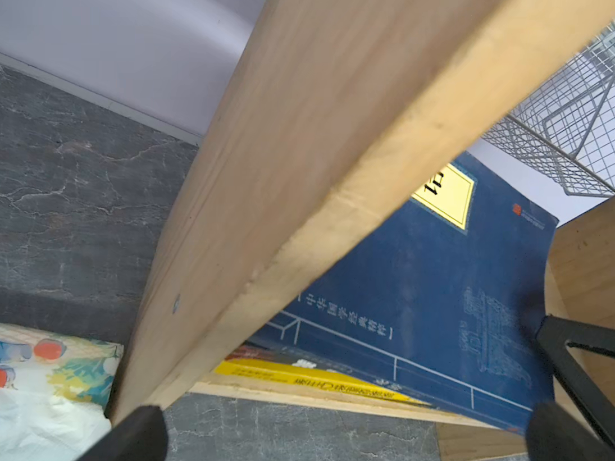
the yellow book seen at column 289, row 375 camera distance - 0.18 meters.
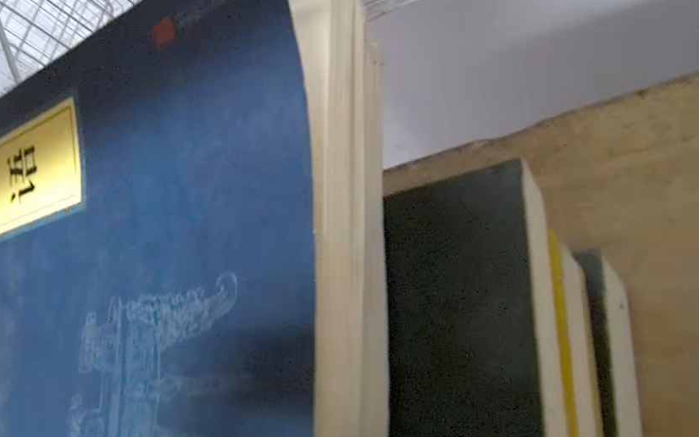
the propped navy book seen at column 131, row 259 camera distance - 0.13 meters.
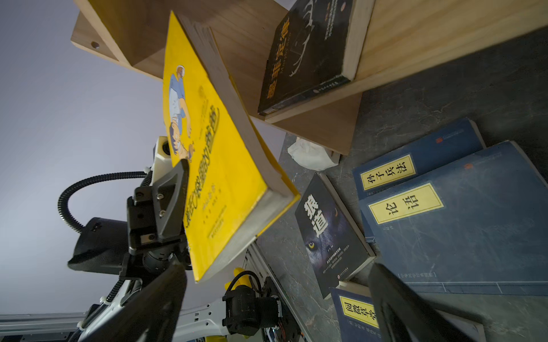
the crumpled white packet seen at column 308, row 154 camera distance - 0.48 meters.
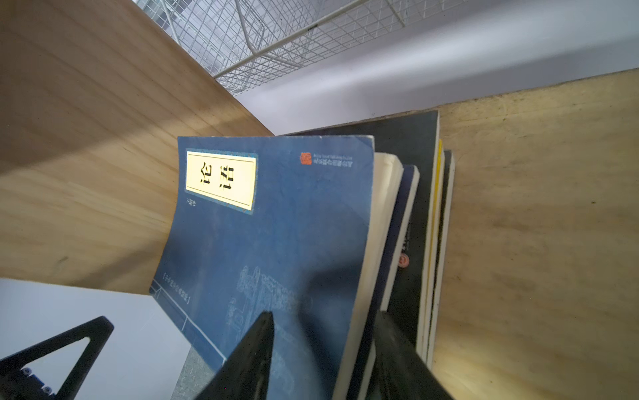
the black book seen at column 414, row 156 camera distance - 0.13 meters.
